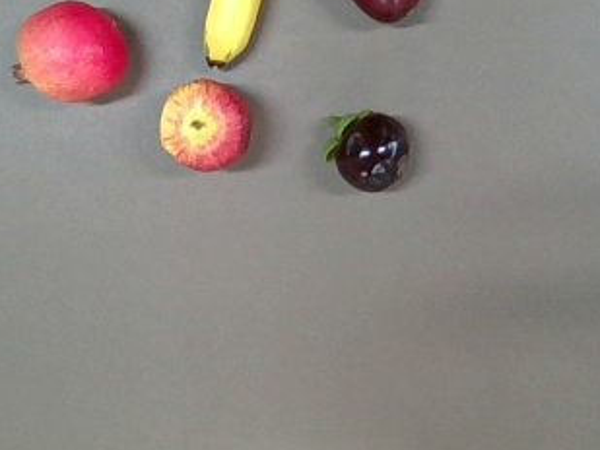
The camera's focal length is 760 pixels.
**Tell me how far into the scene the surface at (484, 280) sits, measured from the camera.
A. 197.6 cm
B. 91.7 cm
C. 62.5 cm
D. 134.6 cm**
C.

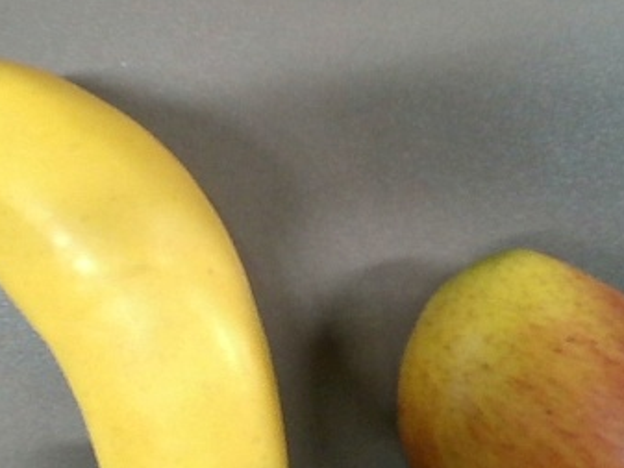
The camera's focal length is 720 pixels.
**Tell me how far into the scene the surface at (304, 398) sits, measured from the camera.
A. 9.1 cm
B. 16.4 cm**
B.

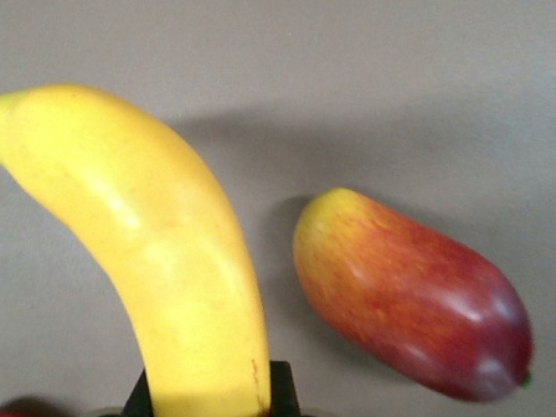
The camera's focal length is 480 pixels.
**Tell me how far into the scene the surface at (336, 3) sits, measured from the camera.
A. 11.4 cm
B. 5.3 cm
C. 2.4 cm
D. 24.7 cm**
D.

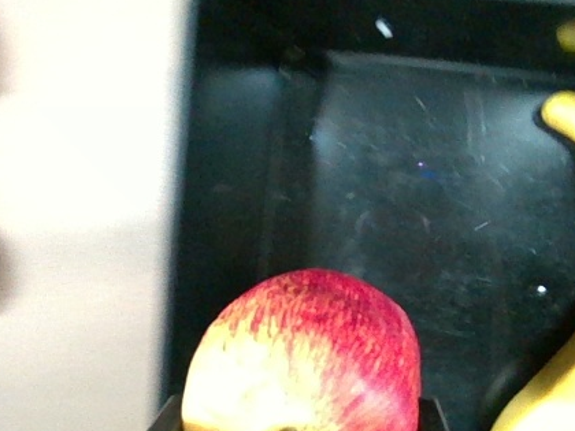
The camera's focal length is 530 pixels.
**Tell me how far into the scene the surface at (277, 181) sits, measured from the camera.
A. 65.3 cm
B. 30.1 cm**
B.

